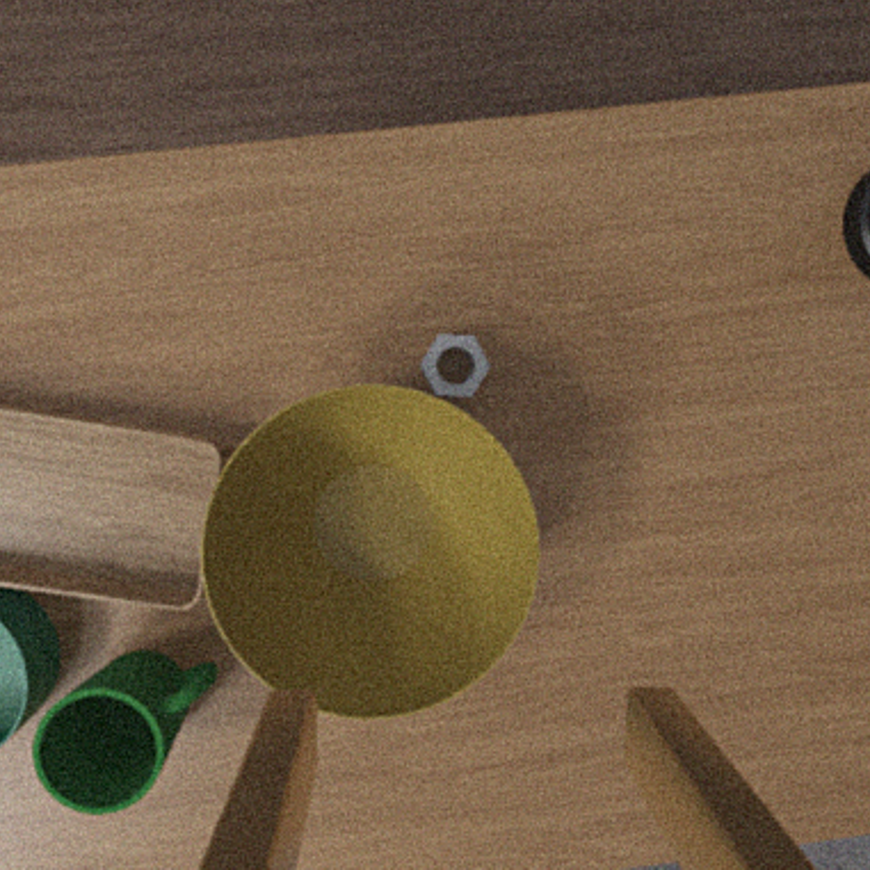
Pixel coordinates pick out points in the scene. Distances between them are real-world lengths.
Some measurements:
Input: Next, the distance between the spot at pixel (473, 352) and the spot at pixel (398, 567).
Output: 5.9 in
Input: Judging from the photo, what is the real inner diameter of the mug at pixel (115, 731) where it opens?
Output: 2.6 in
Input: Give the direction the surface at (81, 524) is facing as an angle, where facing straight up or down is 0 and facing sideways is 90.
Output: 0°
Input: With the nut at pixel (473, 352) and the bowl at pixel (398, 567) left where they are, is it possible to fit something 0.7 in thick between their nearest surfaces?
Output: yes
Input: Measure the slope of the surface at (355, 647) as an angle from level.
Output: 57°
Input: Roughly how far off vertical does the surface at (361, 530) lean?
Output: 90°
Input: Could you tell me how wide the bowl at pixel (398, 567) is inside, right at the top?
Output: 6.9 in
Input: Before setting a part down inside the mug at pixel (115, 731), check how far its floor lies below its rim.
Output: 2.7 in
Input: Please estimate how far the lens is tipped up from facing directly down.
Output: 6°
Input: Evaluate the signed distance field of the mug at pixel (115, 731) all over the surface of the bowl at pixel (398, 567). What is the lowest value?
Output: 1.8 in
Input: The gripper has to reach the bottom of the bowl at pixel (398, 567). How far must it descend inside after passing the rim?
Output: 3.6 in
